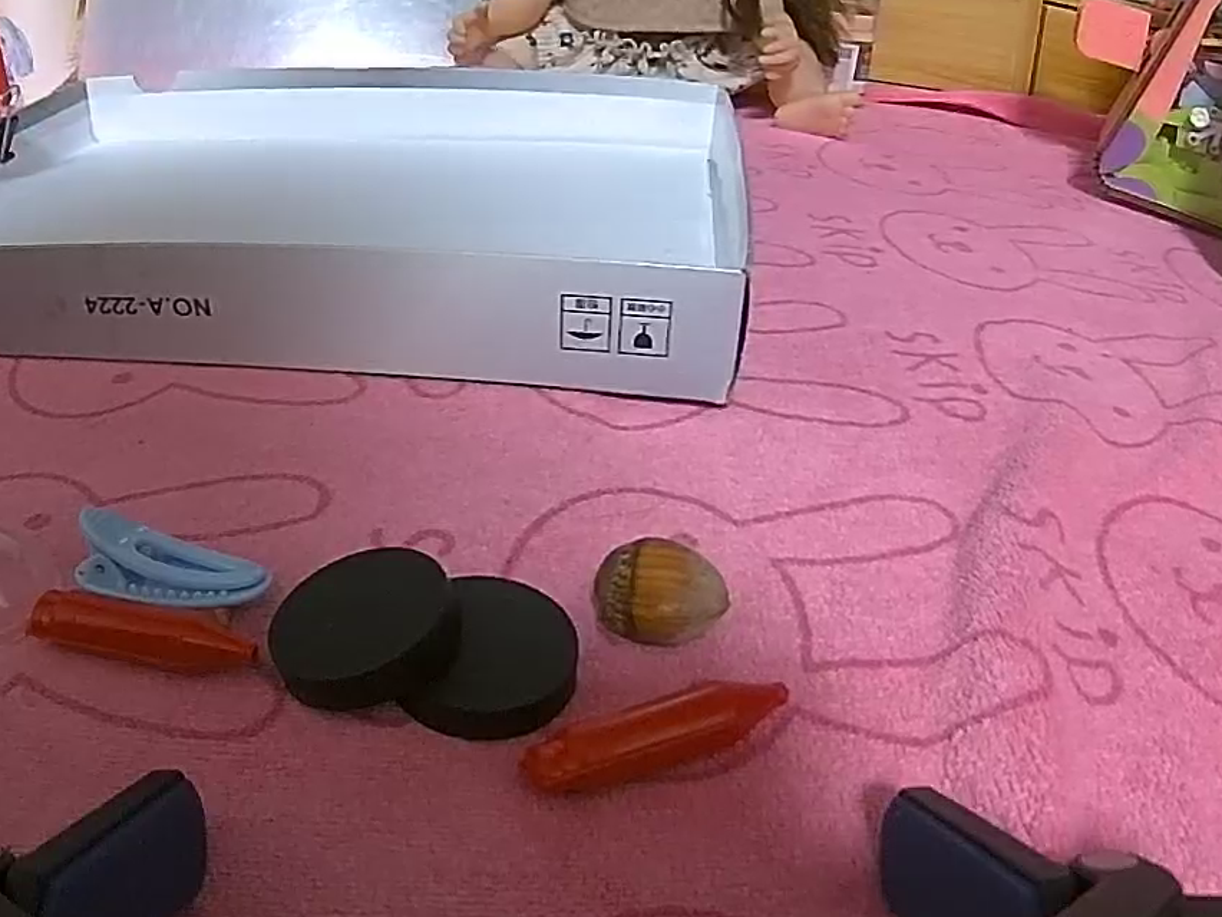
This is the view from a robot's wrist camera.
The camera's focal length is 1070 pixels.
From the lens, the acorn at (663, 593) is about 18.6 cm away.
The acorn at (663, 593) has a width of 2.4 cm.
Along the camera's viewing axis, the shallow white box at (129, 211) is 36.6 cm out.
